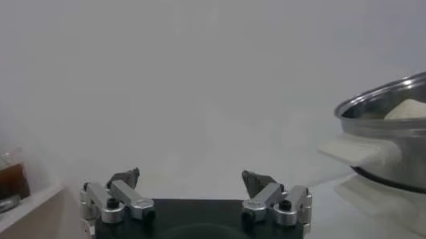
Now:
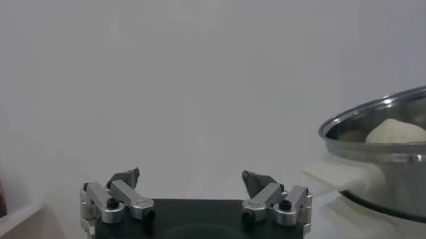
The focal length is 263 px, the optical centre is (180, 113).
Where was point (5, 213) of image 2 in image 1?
[29, 194]
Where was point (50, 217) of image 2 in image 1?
[69, 198]
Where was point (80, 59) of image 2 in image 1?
[96, 45]
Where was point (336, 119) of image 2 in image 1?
[353, 100]
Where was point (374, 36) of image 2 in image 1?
[395, 17]
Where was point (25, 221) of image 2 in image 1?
[47, 201]
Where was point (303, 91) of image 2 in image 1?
[318, 75]
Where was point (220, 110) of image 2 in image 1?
[234, 95]
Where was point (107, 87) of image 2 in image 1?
[123, 73]
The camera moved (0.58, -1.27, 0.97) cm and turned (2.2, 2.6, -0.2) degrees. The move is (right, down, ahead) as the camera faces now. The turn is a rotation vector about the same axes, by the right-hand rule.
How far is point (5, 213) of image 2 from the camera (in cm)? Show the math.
Match in image 1: (29, 194)
Lens distortion: small
Without the rotation = (29, 194) rotated by (-2.2, -2.6, 0.2) degrees = (10, 207)
Parallax in y = 207 - 213 = -6 px, too small to triangulate
Estimated depth ≈ 61.9 cm
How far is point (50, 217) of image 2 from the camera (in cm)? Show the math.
Match in image 1: (69, 198)
Lens distortion: small
Without the rotation = (69, 198) rotated by (-2.2, -2.6, 0.2) degrees = (53, 211)
Parallax in y = 211 - 217 = -6 px, too small to triangulate
Estimated depth ≈ 66.1 cm
